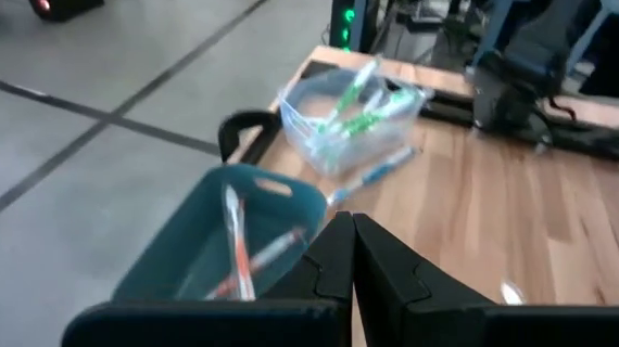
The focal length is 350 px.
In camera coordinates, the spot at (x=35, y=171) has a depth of 165 cm.
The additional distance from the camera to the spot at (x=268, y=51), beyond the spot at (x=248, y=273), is 221 cm.
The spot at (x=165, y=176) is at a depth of 166 cm.
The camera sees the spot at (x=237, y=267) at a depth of 37 cm.
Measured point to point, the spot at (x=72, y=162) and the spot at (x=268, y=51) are 147 cm apart.
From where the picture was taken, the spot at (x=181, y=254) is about 38 cm away.
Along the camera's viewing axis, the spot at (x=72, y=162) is 171 cm out.
